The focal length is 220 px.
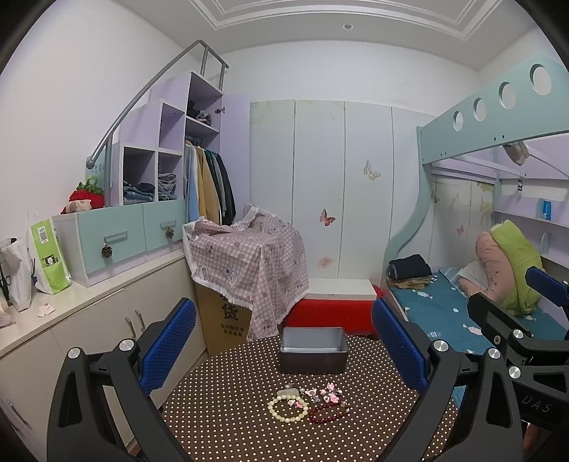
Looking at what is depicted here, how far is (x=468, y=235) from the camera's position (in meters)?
1.467

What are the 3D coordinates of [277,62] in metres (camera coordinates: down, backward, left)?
(-1.580, -1.509, 0.066)

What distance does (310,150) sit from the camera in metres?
1.624

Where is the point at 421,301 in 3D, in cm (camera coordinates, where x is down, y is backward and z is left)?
(41.0, -118.5, -87.7)

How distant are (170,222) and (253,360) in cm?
95.3

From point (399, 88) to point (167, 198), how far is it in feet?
6.520

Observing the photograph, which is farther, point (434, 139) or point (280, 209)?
point (280, 209)

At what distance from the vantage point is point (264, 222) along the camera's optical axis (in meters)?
1.597

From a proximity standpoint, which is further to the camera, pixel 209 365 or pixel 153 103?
pixel 153 103

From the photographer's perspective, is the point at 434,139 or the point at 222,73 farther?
the point at 222,73

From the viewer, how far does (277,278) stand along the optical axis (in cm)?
123.4

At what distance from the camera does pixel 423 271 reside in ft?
4.487

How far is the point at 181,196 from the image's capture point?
1.241m

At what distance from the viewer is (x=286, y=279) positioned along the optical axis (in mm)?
1321

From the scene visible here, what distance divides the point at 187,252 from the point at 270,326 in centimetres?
58.4

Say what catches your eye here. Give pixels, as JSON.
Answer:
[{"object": "dotted table", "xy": [249, 426]}, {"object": "pale bead bracelet", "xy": [288, 409]}, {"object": "dark red bracelet", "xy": [329, 414]}, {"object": "grey box", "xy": [313, 350]}]

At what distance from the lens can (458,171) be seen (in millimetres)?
1375

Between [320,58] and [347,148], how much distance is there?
91.4 cm
